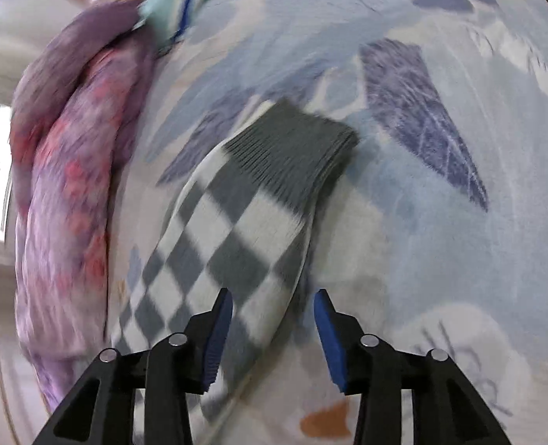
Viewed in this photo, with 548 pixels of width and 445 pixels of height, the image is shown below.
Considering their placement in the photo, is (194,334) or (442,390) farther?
(194,334)

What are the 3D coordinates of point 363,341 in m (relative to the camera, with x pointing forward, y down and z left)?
(0.072, 0.041, -0.031)

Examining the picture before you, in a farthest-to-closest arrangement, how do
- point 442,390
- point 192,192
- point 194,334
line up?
point 192,192 > point 194,334 > point 442,390

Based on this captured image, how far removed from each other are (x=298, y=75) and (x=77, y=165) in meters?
0.381

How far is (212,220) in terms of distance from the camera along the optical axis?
18.2cm

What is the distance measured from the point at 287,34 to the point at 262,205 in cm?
18.4

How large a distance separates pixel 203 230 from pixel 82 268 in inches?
12.82

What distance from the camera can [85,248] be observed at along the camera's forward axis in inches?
12.88

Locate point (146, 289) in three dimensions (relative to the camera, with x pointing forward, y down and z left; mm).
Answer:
(227, 71, 139)

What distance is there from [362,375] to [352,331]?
0.022m

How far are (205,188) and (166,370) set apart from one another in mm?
154

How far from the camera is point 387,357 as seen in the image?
0.202 feet

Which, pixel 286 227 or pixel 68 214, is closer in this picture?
pixel 286 227

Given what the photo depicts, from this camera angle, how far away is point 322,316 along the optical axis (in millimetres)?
96

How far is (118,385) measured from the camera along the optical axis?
0.049 m

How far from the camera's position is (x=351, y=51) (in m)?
0.154

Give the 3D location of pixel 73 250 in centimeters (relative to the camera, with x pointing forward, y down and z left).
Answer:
(31.1, 4.2, 35.0)

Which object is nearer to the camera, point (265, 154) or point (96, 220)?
point (265, 154)

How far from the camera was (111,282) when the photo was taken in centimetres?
35.5

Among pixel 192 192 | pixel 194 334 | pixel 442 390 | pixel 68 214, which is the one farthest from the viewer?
pixel 68 214

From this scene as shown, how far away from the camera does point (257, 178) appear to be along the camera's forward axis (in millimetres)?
166

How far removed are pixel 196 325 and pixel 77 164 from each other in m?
0.406

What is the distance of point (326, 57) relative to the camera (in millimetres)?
166
